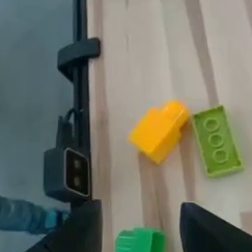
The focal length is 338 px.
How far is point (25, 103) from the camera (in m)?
1.634
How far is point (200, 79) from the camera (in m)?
0.346
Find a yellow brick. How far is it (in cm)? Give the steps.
Location: (159, 132)
Edges: (141, 153), (181, 103)
Size in pixels = √((181 − 141)² + (153 − 103)²) = 64 px
True size ≈ 6.2 cm
Distance = focal length × true size / size in pixels = 338 × 6.2 / 64 = 32.7 cm
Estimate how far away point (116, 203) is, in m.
0.342
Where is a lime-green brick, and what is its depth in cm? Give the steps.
Location: (219, 141)
Edges: (199, 147), (233, 137)
Size in pixels = √((233 − 199)² + (147 − 137)²) = 35 px
True size ≈ 3.1 cm
Distance = focal length × true size / size in pixels = 338 × 3.1 / 35 = 29.9 cm
